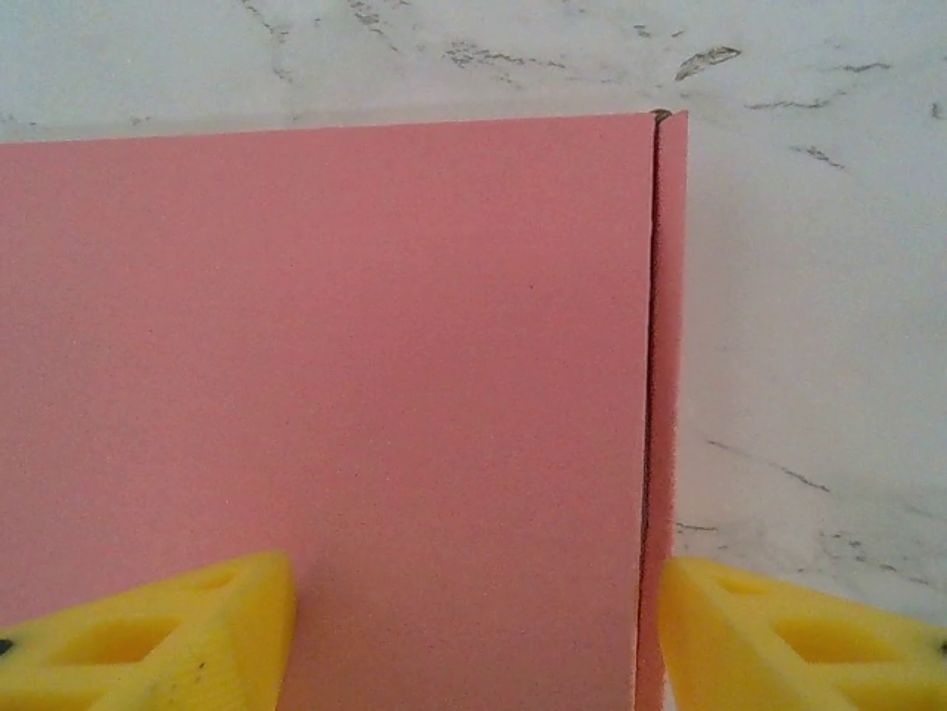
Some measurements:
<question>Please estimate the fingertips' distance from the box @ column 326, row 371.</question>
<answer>5.8 centimetres</answer>
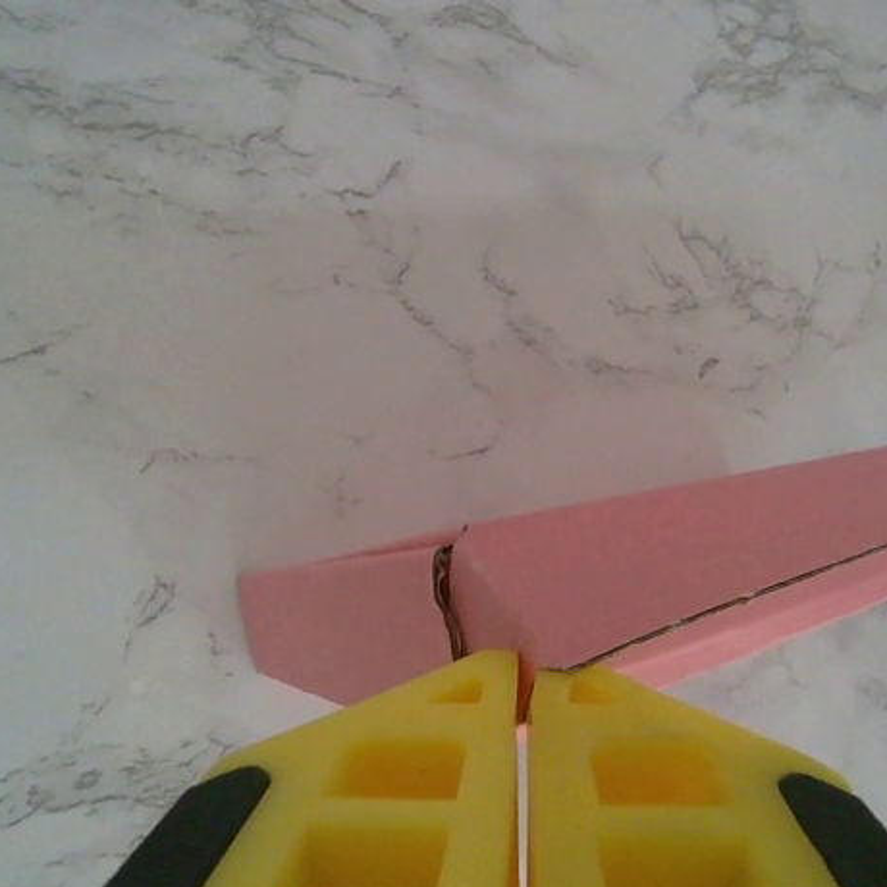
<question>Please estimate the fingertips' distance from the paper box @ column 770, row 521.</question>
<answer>5.6 centimetres</answer>
